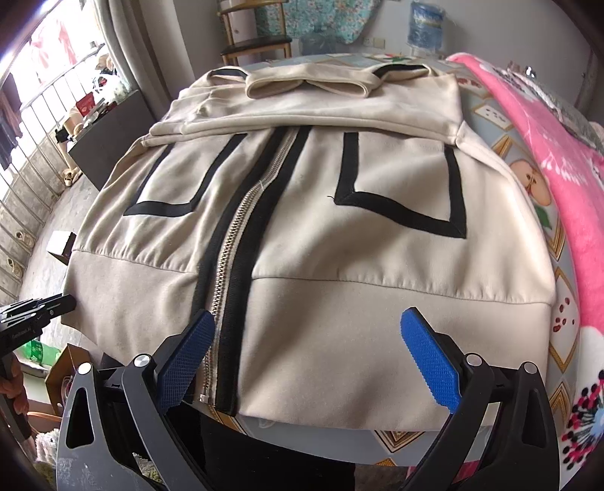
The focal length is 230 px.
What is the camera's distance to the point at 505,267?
12.7cm

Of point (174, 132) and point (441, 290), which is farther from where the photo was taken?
point (174, 132)

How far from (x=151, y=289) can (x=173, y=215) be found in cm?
6.9

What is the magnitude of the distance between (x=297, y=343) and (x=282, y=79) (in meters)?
0.319

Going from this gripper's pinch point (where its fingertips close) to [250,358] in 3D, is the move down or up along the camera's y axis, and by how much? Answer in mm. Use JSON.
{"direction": "down", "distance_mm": 26}

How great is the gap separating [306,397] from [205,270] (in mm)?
100

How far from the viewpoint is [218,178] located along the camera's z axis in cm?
18.8

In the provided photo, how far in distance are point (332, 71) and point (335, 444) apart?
1.324 ft

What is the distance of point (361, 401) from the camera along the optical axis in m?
0.103

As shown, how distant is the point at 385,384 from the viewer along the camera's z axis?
106 mm

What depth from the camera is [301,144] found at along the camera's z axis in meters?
0.218

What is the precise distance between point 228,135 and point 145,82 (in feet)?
4.731

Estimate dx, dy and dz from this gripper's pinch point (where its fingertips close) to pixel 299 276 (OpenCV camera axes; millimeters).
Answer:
(-7, -20, 2)

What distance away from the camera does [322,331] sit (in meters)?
0.124

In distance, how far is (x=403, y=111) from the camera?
0.674 feet

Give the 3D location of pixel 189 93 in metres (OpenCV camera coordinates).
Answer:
(-0.224, -0.290, 0.322)

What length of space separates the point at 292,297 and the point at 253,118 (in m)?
0.207

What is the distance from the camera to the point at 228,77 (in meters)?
0.320

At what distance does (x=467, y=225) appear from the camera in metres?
0.158

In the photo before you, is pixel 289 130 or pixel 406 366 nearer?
pixel 406 366

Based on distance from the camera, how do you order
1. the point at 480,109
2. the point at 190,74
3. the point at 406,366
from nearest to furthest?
the point at 406,366 < the point at 480,109 < the point at 190,74

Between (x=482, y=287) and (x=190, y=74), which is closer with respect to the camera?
(x=482, y=287)

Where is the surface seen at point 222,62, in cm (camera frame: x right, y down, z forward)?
(-66.7, -142.9, 126.7)

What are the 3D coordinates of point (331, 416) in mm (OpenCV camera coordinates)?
(12, 89, 98)

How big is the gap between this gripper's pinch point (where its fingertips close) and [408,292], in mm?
60

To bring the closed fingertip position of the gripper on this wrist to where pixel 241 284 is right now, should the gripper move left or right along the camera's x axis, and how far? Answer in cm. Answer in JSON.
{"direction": "left", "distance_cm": 4.2}

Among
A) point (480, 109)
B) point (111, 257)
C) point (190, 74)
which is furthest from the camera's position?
point (190, 74)
